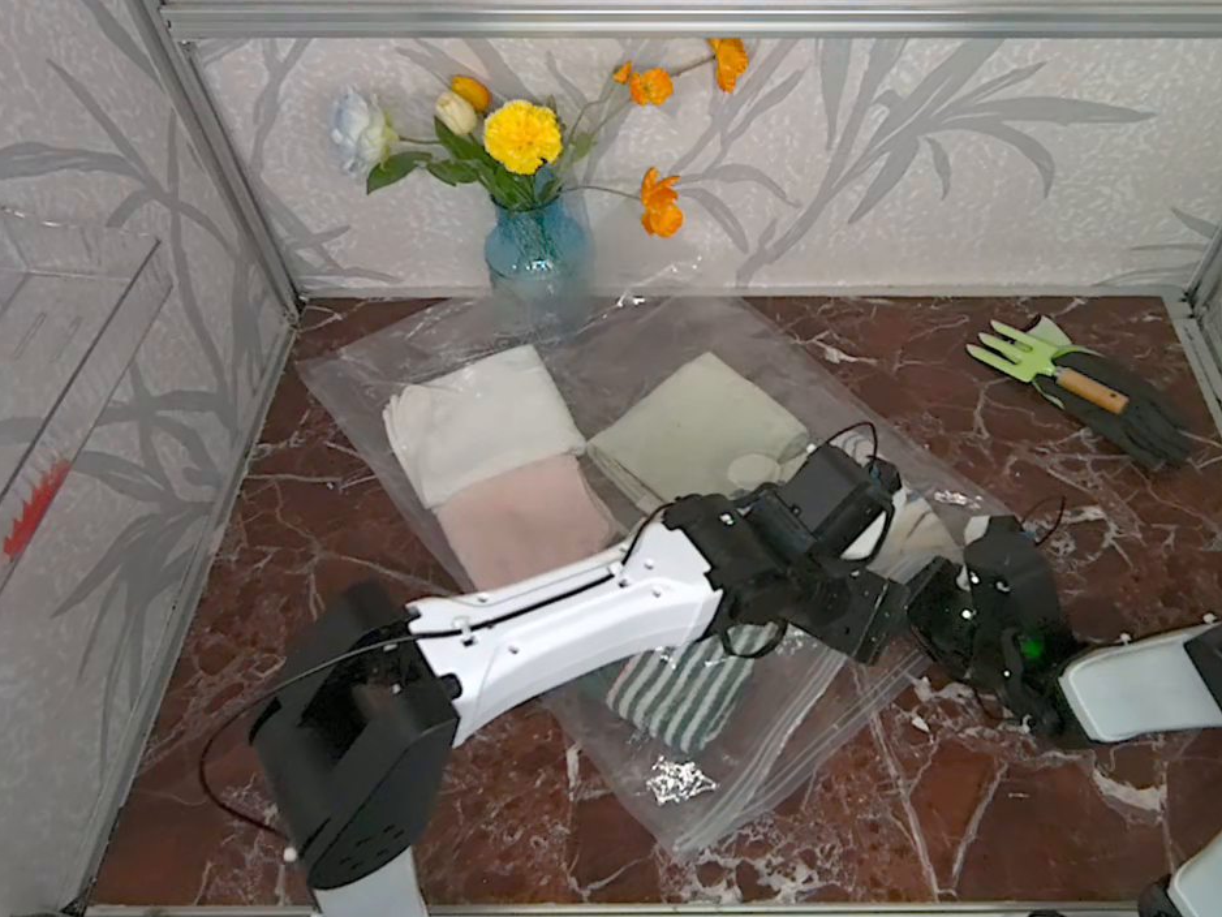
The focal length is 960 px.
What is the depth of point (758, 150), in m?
1.115
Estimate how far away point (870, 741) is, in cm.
87.5
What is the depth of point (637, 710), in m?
0.856
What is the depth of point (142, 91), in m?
0.971
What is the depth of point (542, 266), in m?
1.110
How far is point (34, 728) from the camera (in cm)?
81.5
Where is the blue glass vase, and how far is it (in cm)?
(530, 254), 112.8 cm
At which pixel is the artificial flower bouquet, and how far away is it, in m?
(517, 150), 0.923 m
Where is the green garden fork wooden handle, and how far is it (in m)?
(1074, 382), 1.117 m
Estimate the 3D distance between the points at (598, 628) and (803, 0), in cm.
70.6
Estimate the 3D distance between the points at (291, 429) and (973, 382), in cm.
80.1
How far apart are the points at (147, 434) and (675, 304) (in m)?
0.601
